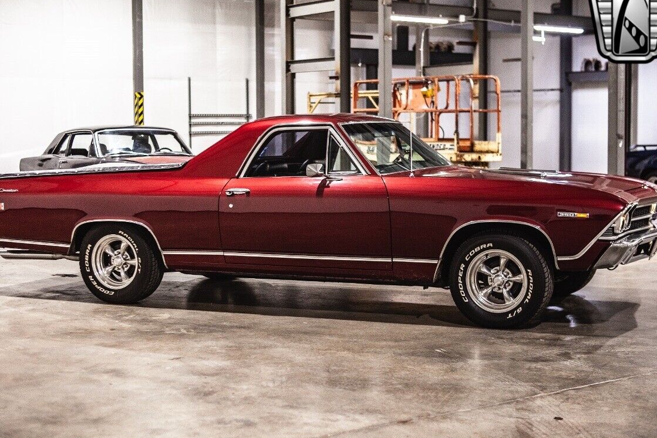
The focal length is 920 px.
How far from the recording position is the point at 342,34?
14477 mm

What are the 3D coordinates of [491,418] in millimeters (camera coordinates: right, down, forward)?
(829, 1020, 4719)

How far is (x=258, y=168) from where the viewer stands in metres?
7.61

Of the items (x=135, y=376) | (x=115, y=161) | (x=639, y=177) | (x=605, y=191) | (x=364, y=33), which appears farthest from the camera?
(x=364, y=33)

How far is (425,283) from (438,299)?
126 cm

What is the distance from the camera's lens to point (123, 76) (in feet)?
73.6

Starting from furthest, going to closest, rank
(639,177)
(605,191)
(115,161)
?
(639,177) → (115,161) → (605,191)

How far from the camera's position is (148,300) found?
27.5 ft

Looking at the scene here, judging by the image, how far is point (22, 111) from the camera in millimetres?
21126

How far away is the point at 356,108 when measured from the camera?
18.0 meters

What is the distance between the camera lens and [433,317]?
24.5ft

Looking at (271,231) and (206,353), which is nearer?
(206,353)

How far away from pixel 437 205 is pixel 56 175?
3.52 meters

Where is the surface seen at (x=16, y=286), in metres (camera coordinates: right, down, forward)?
(-3.14, 0.68, 9.27)

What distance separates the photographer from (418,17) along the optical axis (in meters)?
20.4

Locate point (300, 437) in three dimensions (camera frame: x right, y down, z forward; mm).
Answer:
(-132, 1050, 4432)

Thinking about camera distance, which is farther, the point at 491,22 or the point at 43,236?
the point at 491,22

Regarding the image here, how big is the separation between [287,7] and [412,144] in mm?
8321

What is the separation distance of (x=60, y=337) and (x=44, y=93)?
1581 cm

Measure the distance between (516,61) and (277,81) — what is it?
10619mm

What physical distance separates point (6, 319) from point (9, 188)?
55.7 inches

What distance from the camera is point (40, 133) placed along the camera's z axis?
21.4 metres
